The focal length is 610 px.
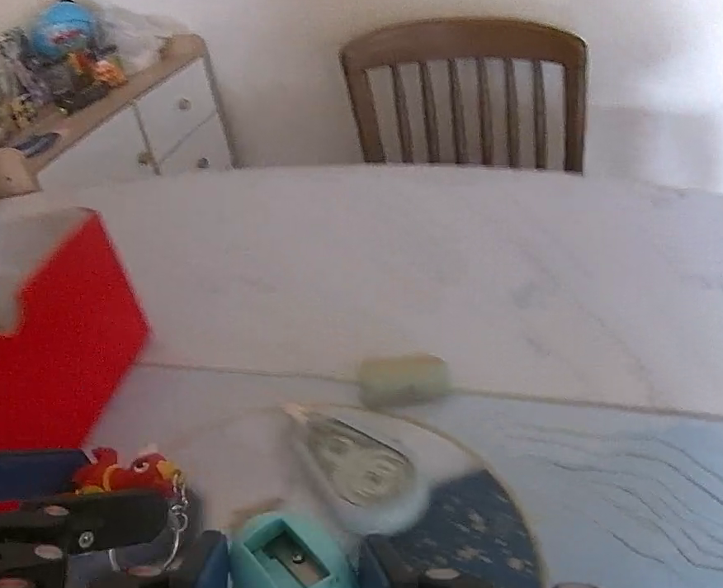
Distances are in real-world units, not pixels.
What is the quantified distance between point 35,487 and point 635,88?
49.03 inches

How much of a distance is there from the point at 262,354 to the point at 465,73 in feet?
2.989

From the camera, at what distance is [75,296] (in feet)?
1.168

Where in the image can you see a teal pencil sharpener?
(298,576)

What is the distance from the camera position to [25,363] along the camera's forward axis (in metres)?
0.310

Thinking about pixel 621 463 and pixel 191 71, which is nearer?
pixel 621 463

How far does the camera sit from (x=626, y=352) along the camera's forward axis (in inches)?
14.26

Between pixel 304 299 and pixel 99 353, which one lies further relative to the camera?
pixel 304 299

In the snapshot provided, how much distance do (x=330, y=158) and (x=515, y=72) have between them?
468 mm

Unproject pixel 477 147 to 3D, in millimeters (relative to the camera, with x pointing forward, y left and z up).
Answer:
(1214, -236, 301)

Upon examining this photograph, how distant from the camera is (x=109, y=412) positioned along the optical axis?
1.250 ft

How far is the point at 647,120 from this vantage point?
3.758 feet

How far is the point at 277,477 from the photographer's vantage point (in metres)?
0.319

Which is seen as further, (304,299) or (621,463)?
(304,299)

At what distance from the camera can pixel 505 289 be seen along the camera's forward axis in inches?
16.85

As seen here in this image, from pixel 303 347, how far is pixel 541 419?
0.164m

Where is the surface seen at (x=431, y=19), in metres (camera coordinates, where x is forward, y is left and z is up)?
(1.136, -0.147, 0.550)

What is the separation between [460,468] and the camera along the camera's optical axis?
30.9cm
